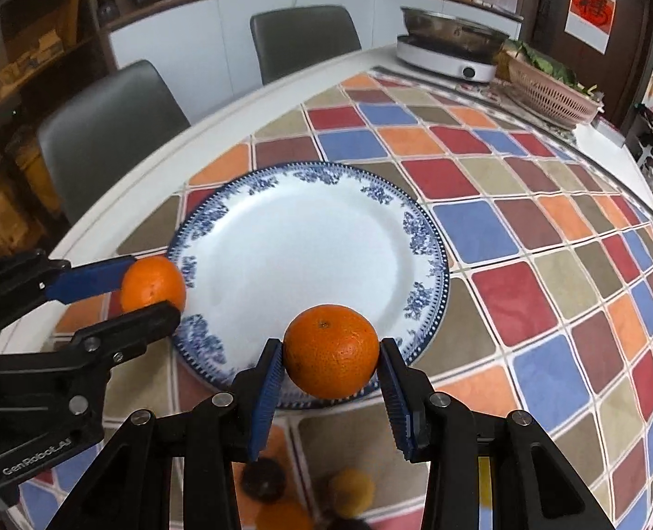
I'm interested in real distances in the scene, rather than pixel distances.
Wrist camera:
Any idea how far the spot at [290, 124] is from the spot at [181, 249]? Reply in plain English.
I get 23.0 centimetres.

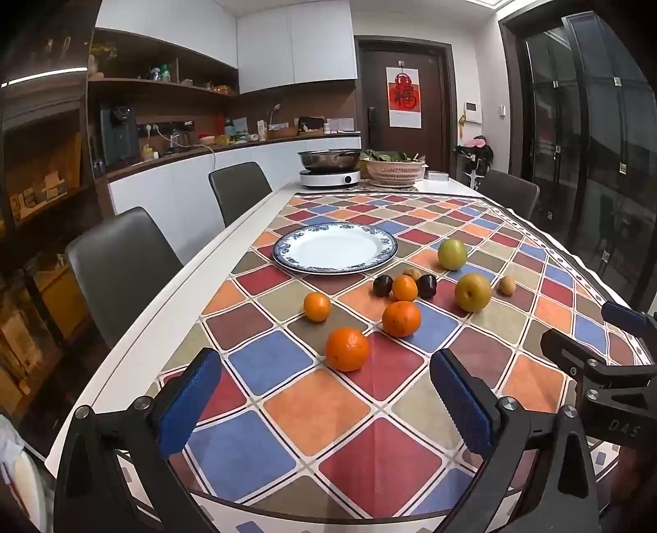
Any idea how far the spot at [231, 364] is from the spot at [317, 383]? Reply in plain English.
I get 9.2 centimetres.

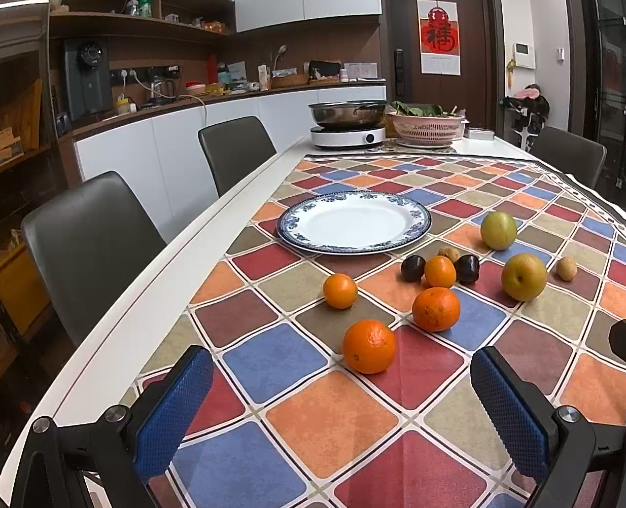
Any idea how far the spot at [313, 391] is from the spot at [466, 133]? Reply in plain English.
I get 121.9 centimetres.

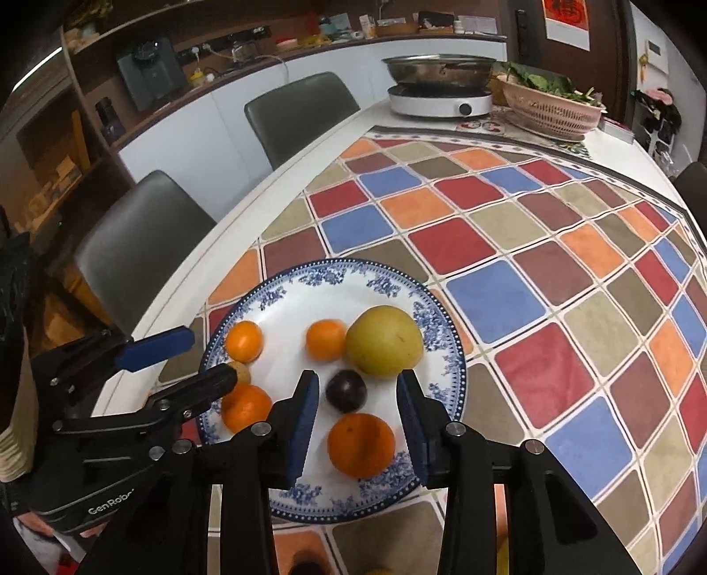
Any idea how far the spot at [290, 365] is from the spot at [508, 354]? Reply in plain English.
I get 16.9 centimetres.

